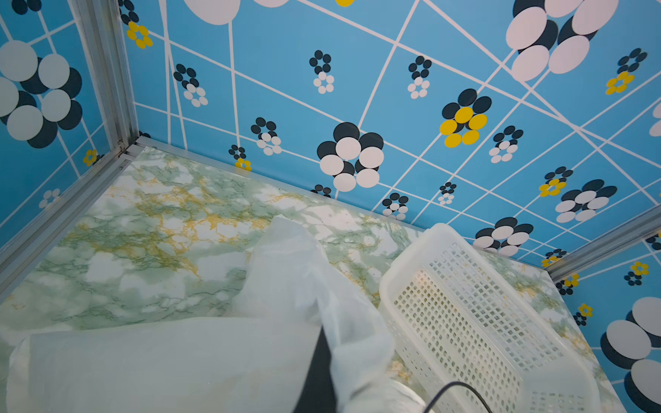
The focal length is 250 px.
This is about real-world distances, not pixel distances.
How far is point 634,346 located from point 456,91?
0.73 meters

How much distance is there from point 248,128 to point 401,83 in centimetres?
31.4

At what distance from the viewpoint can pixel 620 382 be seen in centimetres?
62.1

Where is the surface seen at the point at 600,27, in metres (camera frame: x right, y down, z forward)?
(0.419, -0.259, 0.357)

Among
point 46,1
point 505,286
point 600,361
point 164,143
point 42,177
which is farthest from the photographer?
point 600,361

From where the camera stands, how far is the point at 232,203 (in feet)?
1.65

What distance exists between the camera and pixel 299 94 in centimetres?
45.9

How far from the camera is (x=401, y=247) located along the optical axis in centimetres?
60.2

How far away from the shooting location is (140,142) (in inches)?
20.73

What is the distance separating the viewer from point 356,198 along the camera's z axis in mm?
638

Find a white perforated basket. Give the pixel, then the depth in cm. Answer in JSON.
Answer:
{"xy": [466, 326], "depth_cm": 53.1}

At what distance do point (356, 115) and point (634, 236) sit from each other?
773 millimetres

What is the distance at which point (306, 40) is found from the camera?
1.296 ft

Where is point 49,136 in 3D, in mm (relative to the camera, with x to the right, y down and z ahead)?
(-429, -101, 387)

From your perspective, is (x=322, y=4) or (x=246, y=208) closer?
(x=322, y=4)

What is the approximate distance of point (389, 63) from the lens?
0.41 metres

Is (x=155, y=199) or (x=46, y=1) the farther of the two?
(x=155, y=199)

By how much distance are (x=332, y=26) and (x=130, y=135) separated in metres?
0.46
